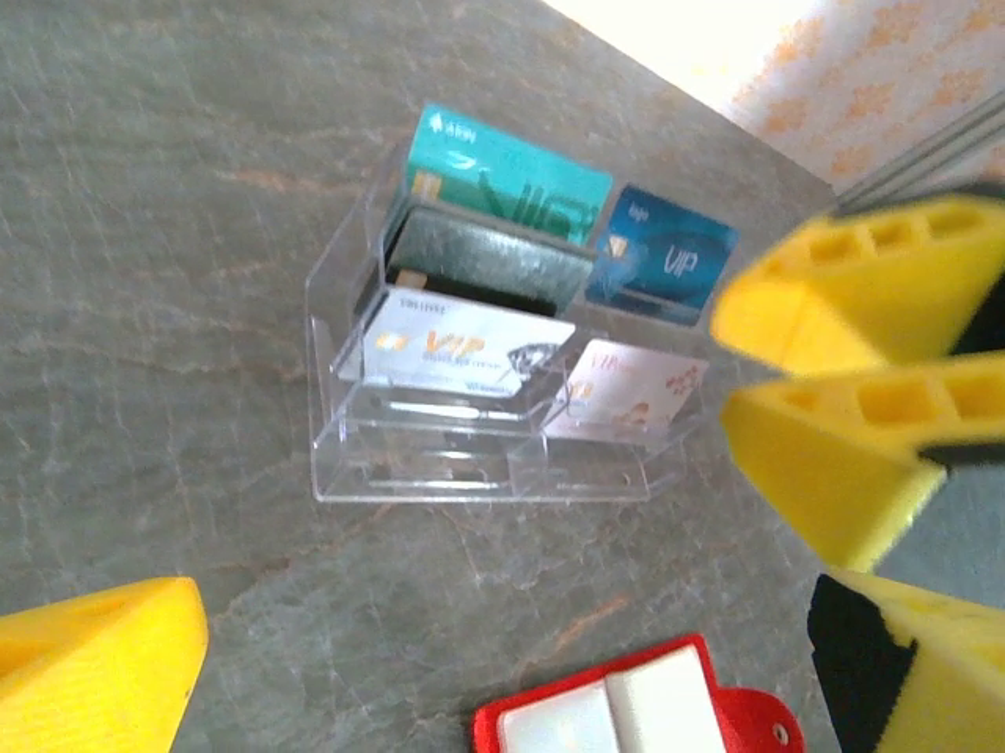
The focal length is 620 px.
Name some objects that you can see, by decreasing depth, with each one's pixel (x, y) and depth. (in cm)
1. red and white case: [749, 720]; 31.2 cm
2. white VIP card: [619, 392]; 30.4 cm
3. blue VIP card: [658, 258]; 29.1 cm
4. clear plastic card holder: [377, 433]; 27.3 cm
5. white VIP card: [423, 339]; 24.1 cm
6. teal VIP card: [456, 159]; 22.0 cm

